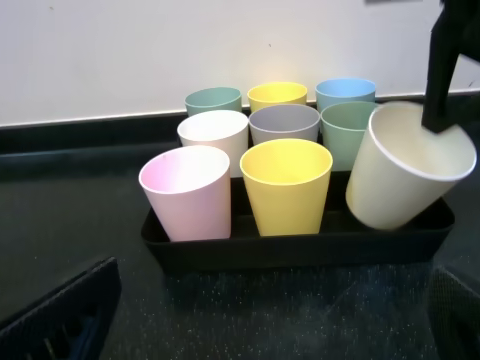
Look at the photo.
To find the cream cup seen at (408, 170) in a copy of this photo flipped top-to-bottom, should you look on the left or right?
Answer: right
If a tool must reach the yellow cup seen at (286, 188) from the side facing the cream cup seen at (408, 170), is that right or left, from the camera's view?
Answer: right
